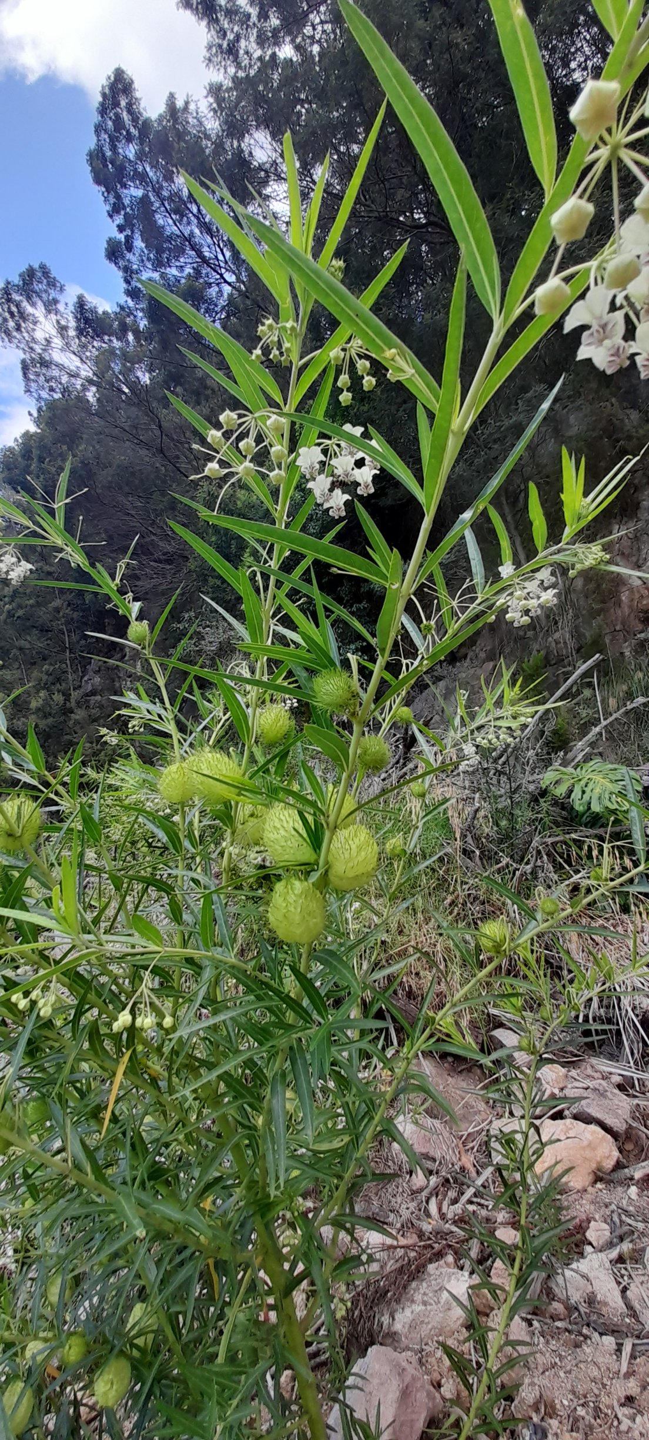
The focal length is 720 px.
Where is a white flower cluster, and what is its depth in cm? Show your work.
Pixel: (337, 471)
Edge pixels: (333, 517), (344, 425)
Span in the image = √((344 − 333)² + (517 − 425)²) = 93 px
True span ≈ 5.5 cm
Distance from the camera = focal length × true span ÷ span in the image = 720 × 5.5 ÷ 93 = 42.6 cm
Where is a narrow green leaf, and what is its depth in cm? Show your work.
Pixel: (447, 393)
Edge pixels: (429, 512), (464, 261)
Span in the image = √((464 − 429)² + (512 − 261)²) = 253 px
True span ≈ 9.8 cm
Distance from the camera = focal length × true span ÷ span in the image = 720 × 9.8 ÷ 253 = 27.9 cm
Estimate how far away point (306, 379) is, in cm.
39.9
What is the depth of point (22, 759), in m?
0.458
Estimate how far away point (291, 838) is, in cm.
36.3
